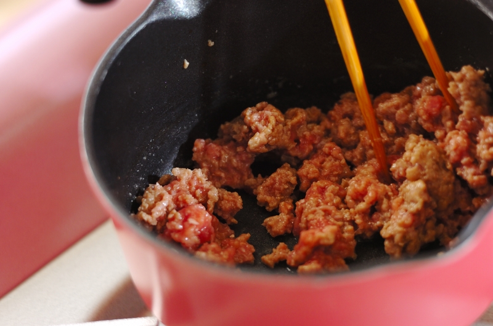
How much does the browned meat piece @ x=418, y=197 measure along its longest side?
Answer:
4.8 cm.
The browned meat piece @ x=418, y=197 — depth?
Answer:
29.9 cm.
